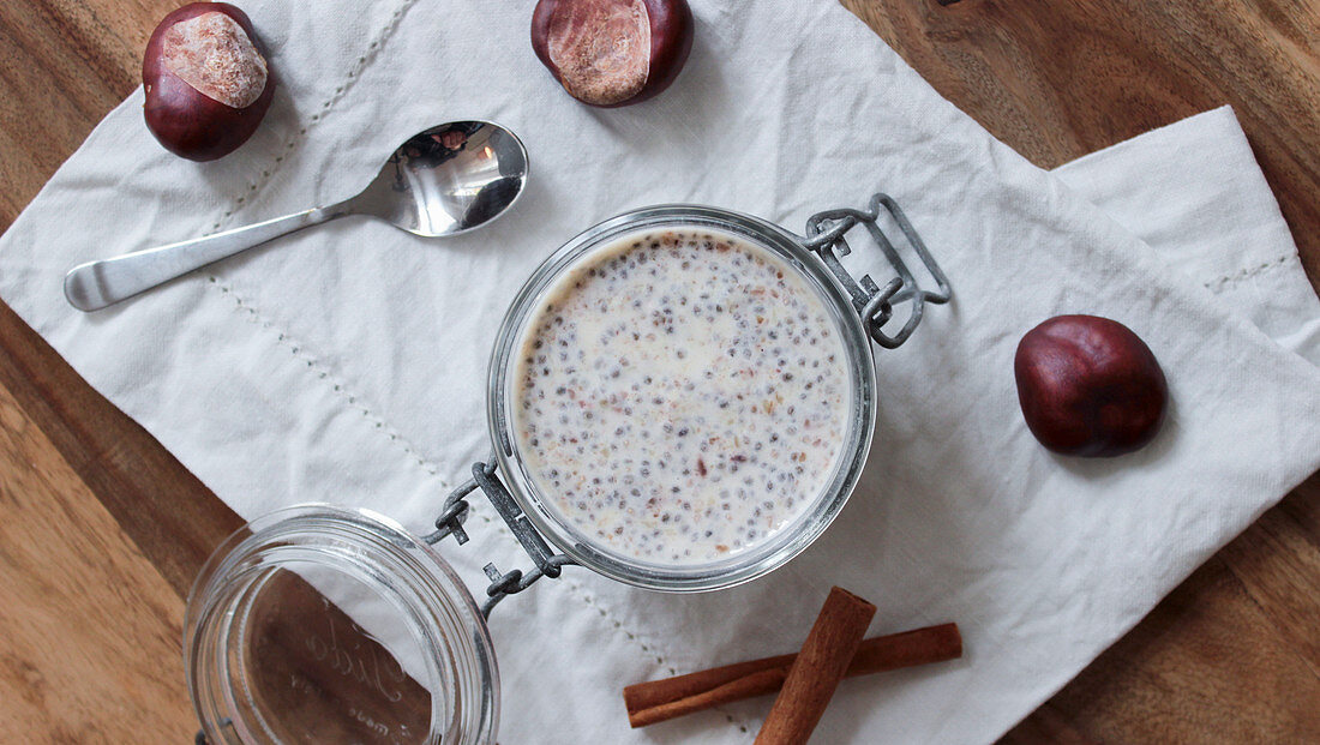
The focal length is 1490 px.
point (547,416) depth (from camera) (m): 0.38
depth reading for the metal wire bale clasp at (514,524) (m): 0.38
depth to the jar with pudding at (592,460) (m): 0.37
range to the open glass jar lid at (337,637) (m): 0.41
